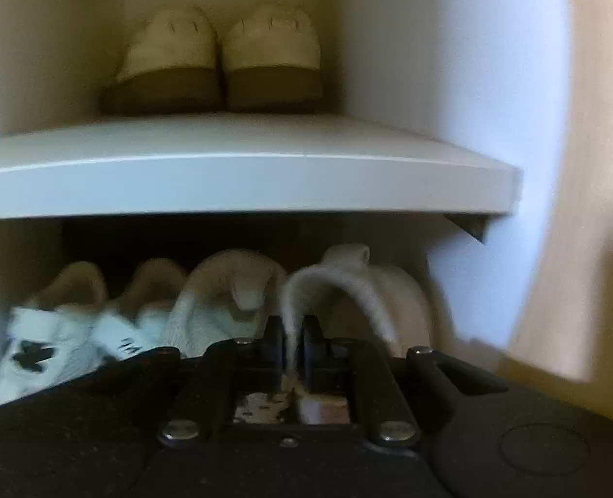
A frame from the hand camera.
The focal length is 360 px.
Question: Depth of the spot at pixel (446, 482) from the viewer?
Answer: around 1.7 in

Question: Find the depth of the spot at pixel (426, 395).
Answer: around 2.9 in

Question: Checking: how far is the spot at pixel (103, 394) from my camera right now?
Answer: around 2.7 in

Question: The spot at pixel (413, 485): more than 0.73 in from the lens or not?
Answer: yes

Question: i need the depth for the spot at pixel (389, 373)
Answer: around 3.2 in

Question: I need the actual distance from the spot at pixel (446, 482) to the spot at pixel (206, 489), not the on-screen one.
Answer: around 1.4 in

